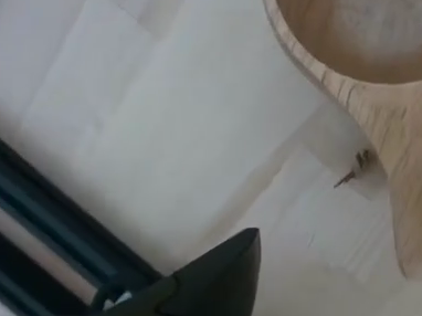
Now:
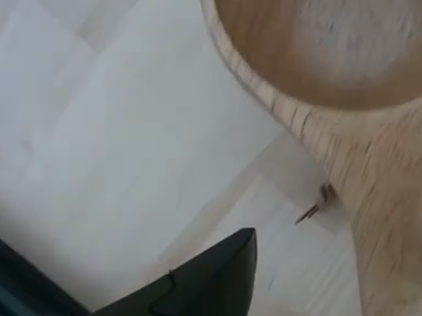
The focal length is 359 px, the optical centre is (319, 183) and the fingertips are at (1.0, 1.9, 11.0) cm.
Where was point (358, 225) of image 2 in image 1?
[394, 182]
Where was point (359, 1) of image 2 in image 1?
out of view
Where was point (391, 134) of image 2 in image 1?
out of view
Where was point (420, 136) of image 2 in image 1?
out of view
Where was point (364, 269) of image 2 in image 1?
[398, 219]
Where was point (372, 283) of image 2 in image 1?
[405, 231]
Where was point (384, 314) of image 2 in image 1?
[417, 255]
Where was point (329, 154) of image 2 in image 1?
[370, 120]
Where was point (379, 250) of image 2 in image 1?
[411, 204]
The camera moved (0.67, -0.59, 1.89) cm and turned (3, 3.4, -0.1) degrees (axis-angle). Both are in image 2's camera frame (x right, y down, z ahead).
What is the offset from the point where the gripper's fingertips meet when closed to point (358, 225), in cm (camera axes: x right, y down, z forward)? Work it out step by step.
Match in image 1: (394, 182)
Lens distortion: small
Without the rotation = (394, 182) rotated by (-3, -3.4, 0.1) degrees = (372, 201)
Parallax in y = 201 - 225 = -24 px
Pixels from centre = 201 - 183 = 18 px
Depth = (focal length * move down - pixels from centre * move ahead) / parallax = (359 * (-0.59) - 18 * 1.89) / (-24) = (-211.81 - 34.02) / (-24) = -245.83 / (-24) = 10.2 cm
Right of the camera = (x - centre x) * depth / focal length = (358 - 319) * 10.2 / 359 = 1.1 cm
Down from the camera = (y - centre y) * depth / focal length = (225 - 183) * 10.2 / 359 = 1.2 cm
Offset = (right, down, depth) - fingertips = (1.1, 1.2, 10.2) - (1.0, 1.9, 11.0) = (0.1, -0.7, -0.8) cm
Between the fingers? yes
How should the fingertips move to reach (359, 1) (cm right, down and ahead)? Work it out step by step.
Match in image 1: out of view, so can't triangulate
Estimated depth ~ 14.5 cm
Right of the camera = (x - centre x) * depth / focal length = (359 - 319) * 14.5 / 359 = 1.6 cm
Down from the camera = (y - centre y) * depth / focal length = (1 - 183) * 14.5 / 359 = -7.4 cm
Offset = (right, down, depth) - fingertips = (1.6, -7.4, 14.5) - (1.0, 1.9, 11.0) = (0.6, -9.3, 3.5) cm
Between the fingers? no
